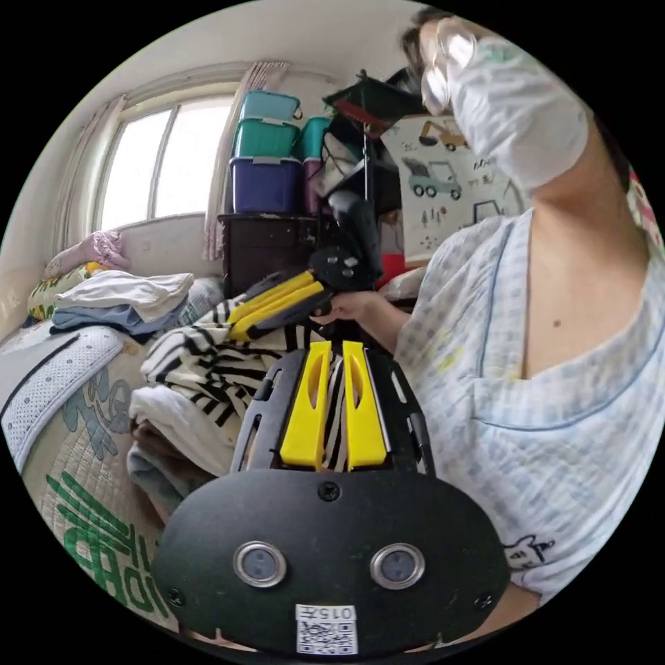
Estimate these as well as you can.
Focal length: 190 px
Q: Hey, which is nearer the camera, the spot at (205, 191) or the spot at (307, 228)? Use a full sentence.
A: From the camera's viewpoint, the closer of the spot at (205, 191) and the spot at (307, 228) is the spot at (307, 228).
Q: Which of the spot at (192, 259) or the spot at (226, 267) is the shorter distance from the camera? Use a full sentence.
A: Comparing the spot at (192, 259) with the spot at (226, 267), the nearer to the camera is the spot at (226, 267).
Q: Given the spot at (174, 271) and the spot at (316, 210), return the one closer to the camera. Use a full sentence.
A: Checking the spot at (174, 271) against the spot at (316, 210), the one with less depth is the spot at (316, 210).
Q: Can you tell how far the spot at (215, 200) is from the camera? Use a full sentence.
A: The spot at (215, 200) sits 1.36 m from the camera.
